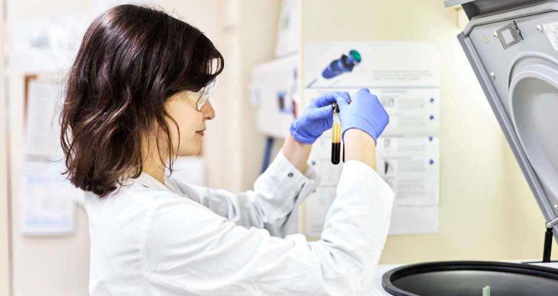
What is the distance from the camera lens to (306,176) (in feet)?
4.56

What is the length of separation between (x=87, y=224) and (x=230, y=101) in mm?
1140

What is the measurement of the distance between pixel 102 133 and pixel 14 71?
87.4 inches

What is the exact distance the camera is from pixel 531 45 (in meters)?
1.04

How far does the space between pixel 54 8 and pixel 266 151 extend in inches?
60.4

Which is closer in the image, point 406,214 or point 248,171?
point 406,214

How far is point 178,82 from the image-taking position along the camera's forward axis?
1.01 metres

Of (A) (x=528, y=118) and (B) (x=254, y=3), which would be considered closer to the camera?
(A) (x=528, y=118)

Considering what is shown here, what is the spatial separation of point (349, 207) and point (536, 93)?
57 centimetres

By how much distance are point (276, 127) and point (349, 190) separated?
4.02 ft

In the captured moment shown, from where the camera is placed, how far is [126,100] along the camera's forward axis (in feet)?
3.19

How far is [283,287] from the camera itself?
904mm

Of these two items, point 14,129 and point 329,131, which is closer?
point 329,131

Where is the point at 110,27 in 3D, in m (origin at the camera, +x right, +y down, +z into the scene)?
(-0.36, -0.25, 1.02)

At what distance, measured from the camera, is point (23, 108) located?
111 inches

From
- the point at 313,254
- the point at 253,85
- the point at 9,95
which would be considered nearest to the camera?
the point at 313,254

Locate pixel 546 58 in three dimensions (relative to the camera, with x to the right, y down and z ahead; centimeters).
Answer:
(56, -19, 102)

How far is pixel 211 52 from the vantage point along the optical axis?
3.61 feet

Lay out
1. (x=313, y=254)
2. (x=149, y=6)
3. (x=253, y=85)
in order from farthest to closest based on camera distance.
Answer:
1. (x=253, y=85)
2. (x=149, y=6)
3. (x=313, y=254)

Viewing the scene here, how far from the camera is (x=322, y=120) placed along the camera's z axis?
1319 millimetres

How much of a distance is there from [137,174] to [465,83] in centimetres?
99

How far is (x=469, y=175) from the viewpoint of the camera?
1.48 meters

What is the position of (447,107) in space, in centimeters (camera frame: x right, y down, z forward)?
(50, -12, 145)
